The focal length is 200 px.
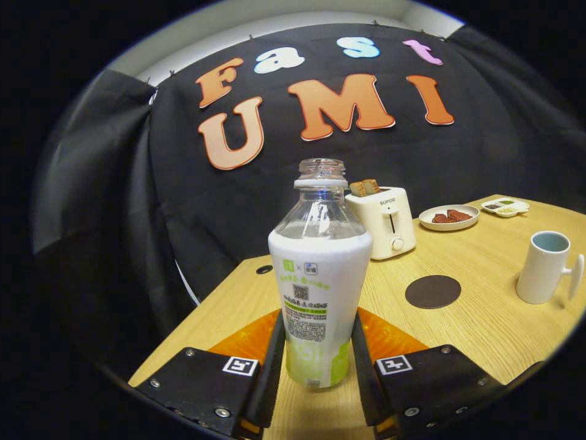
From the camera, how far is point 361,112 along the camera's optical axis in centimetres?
58.1

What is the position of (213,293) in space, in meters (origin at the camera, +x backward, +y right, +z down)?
(-0.473, -0.217, 0.218)

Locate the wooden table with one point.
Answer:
[491, 333]

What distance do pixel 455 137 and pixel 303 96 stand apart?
2.084 feet

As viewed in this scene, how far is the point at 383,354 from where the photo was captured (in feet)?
0.233

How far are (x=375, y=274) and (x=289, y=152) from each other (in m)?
0.523

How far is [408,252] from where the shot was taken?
0.378 meters

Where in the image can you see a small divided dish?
(505,208)

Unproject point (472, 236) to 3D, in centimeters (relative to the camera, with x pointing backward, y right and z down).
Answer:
(-33.2, 42.4, 4.1)

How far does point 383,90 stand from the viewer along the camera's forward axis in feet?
1.821

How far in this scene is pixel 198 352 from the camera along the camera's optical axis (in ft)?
0.226

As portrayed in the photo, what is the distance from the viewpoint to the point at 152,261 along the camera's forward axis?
2.145ft

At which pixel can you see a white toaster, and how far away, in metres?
[383, 223], 0.382 metres

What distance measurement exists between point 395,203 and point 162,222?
0.877m

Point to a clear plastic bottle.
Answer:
(318, 275)

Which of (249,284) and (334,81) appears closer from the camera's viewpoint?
(249,284)

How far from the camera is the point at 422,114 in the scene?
553 millimetres

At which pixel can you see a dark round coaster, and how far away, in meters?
(433, 291), 0.223 meters

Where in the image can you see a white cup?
(542, 267)

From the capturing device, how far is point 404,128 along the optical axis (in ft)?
1.888

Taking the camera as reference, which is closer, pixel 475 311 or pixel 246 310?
pixel 475 311

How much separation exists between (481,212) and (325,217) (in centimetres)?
68.2

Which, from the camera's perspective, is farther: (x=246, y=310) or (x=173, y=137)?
(x=173, y=137)
